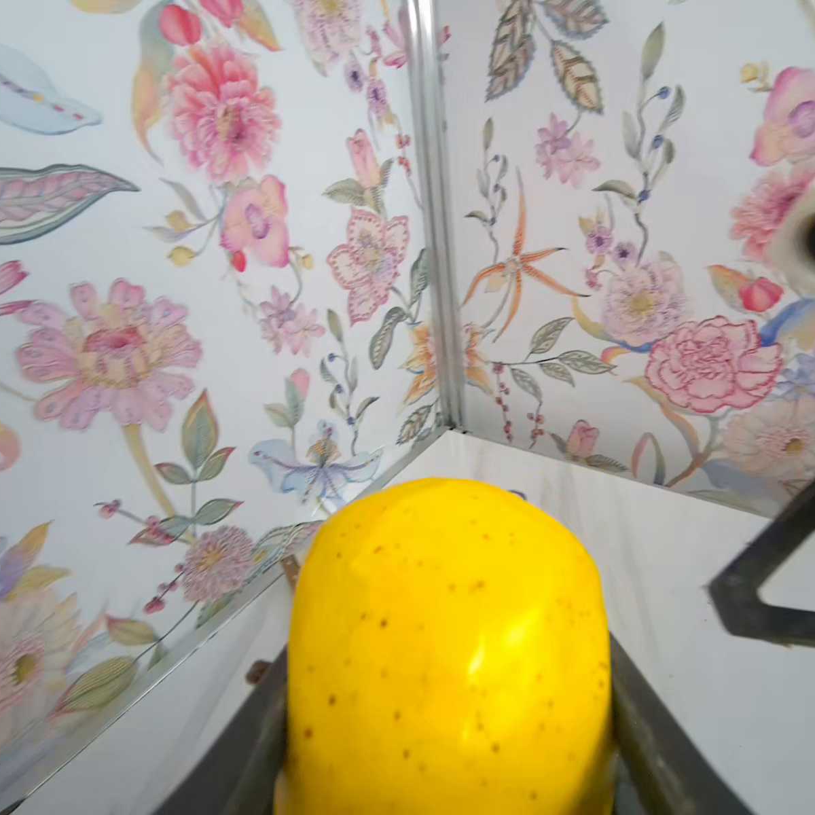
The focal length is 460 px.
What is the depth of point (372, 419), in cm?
74.5
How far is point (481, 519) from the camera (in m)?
0.074
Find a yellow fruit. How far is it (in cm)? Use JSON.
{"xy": [450, 646], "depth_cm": 6.1}
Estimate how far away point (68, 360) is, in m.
0.404
